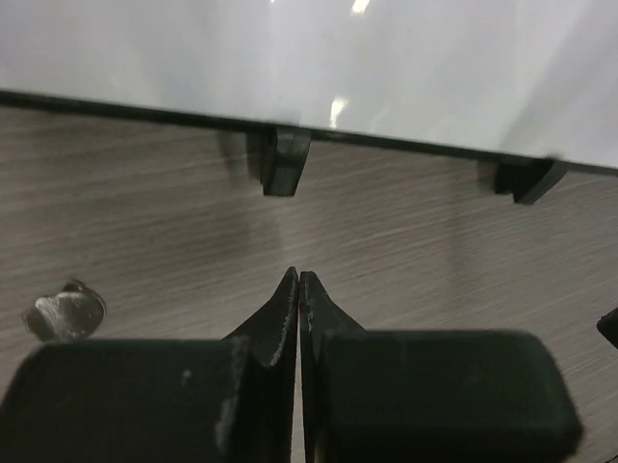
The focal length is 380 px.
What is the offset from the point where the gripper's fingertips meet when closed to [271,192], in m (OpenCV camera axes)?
(-0.012, -0.035, 0.001)

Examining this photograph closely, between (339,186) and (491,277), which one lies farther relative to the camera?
(491,277)

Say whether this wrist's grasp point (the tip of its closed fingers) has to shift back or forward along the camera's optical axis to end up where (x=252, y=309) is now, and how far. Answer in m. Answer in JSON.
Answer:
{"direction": "forward", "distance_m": 0.036}

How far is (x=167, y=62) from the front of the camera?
0.117 metres

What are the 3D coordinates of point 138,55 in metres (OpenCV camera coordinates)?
(-0.052, -0.054, 0.114)

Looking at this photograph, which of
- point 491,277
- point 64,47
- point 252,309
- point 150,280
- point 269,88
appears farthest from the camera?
point 491,277

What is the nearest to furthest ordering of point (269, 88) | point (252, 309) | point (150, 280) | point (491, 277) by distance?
point (269, 88), point (150, 280), point (252, 309), point (491, 277)

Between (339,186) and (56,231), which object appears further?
(339,186)

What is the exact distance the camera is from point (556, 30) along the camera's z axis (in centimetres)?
14.1

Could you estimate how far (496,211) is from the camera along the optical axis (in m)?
0.232

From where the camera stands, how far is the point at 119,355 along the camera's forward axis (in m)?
0.033

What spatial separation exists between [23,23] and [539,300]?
1.023 ft

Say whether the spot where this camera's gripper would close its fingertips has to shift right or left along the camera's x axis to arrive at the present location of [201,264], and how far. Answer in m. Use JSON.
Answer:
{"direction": "left", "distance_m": 0.046}

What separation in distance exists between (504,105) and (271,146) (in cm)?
10.3

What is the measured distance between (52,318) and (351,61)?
0.154 meters

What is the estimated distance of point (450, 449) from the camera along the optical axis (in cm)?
2.9

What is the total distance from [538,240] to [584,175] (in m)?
0.057

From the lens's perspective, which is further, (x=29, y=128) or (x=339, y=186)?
(x=339, y=186)

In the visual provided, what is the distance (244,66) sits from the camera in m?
0.124

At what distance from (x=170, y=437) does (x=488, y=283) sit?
0.250m

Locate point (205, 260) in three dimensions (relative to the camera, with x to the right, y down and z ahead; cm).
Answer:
(-4.7, 1.2, 17.1)

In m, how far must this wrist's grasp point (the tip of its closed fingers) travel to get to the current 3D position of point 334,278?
0.053

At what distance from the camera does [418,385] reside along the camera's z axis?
1.24 inches

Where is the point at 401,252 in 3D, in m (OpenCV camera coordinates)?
(0.051, 0.010, 0.212)

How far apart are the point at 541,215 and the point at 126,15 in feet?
0.834

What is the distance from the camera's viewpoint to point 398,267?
0.700ft

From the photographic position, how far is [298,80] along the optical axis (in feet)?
0.433
